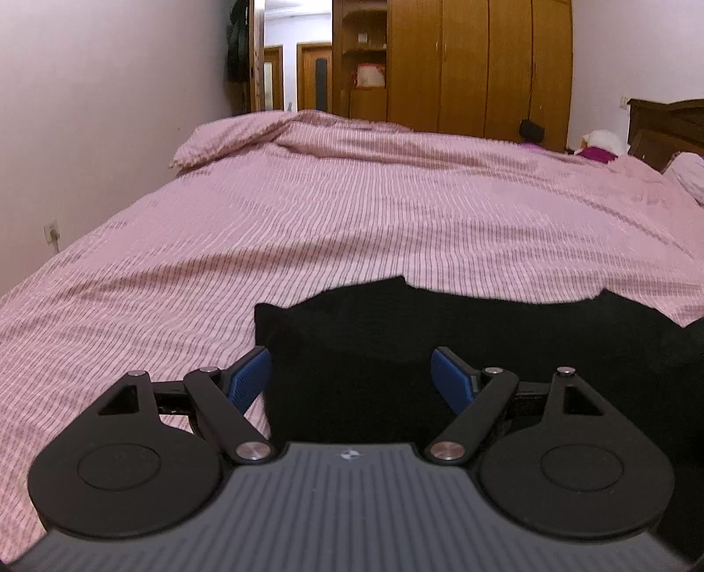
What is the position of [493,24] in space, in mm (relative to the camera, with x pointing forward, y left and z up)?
(1891, -1175, 2087)

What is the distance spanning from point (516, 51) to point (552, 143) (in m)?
0.880

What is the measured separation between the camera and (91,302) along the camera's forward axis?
0.941 ft

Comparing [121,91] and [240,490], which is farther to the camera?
[121,91]

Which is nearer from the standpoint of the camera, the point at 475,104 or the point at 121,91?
the point at 121,91

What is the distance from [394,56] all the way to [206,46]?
147.6cm

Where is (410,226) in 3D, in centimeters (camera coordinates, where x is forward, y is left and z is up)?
(40.6, -7.6, 6.7)

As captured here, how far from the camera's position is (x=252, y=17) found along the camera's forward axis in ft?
6.188

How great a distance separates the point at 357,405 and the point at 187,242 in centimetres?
31.7

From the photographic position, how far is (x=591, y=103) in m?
1.833

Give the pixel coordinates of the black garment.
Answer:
[462, 352]

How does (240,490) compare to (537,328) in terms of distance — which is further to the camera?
(537,328)

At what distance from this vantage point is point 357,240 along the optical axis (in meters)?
0.378

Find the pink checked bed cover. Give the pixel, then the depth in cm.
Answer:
(352, 229), 39.6 cm

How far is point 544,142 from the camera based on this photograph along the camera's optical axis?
234.2 centimetres

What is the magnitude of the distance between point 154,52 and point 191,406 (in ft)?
7.267

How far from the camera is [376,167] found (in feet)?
2.381

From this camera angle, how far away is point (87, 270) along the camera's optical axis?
33.5 cm

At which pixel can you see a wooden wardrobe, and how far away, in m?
(480, 66), 2.114 m

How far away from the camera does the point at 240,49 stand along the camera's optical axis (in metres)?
2.065
